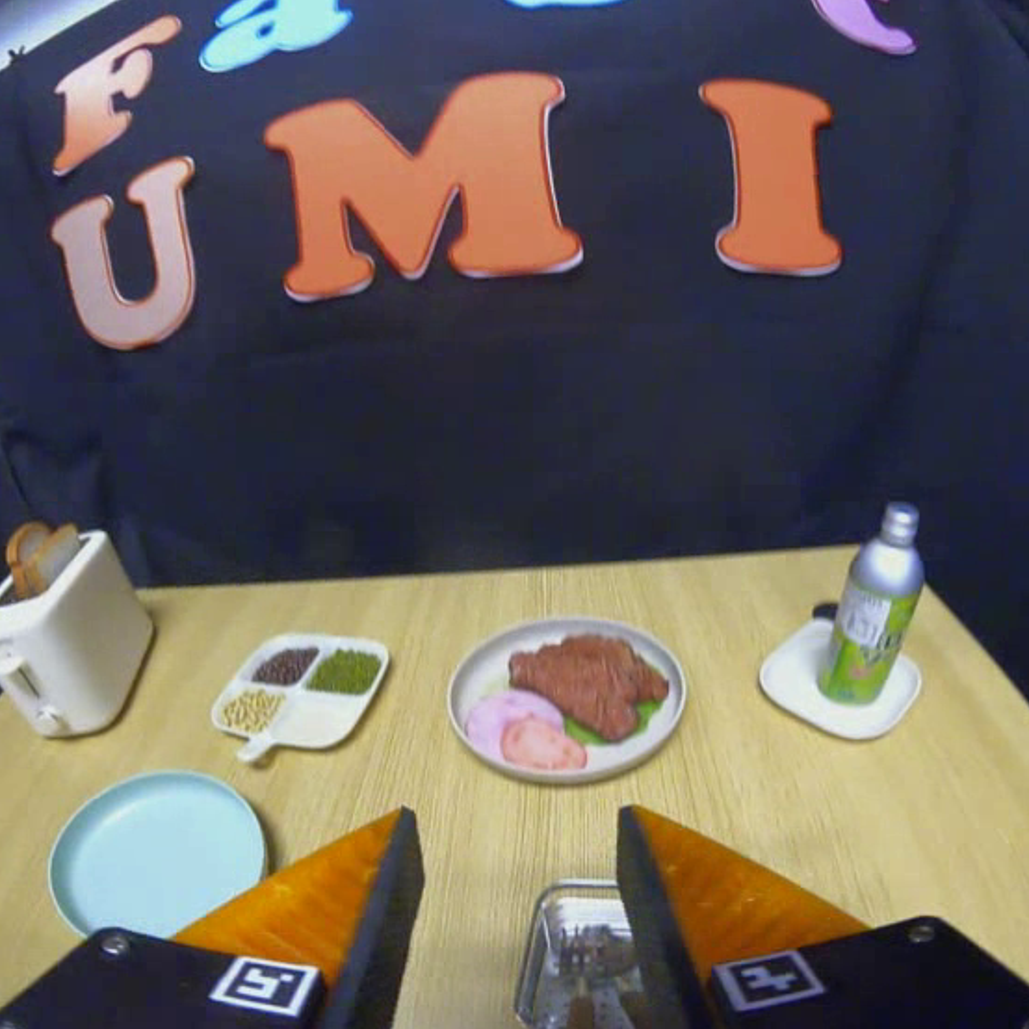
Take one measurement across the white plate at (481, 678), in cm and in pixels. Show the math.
Actual size ≈ 21.0 cm
Opposite edges: (448, 700), (684, 700)
Apparent size = 684 − 448 = 236 px
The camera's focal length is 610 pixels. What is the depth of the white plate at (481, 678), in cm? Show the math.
Depth = focal length × actual size / apparent size = 610 × 21.0 / 236 = 54.3 cm
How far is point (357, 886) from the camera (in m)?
0.101
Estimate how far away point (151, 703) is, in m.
0.578
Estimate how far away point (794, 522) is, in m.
0.769
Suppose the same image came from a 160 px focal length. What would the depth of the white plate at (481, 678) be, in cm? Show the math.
Depth = focal length × actual size / apparent size = 160 × 21.0 / 236 = 14.2 cm
